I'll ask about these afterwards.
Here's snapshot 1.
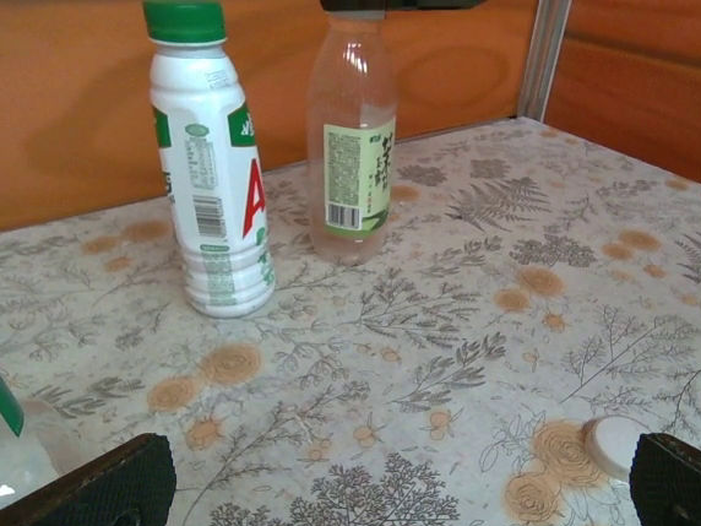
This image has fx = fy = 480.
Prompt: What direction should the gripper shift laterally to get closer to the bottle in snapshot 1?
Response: left

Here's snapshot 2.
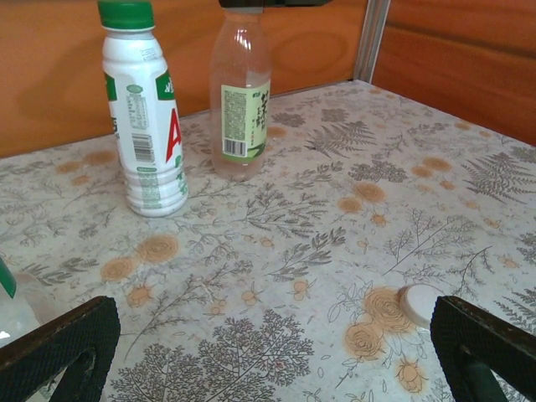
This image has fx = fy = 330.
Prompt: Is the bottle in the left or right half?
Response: left

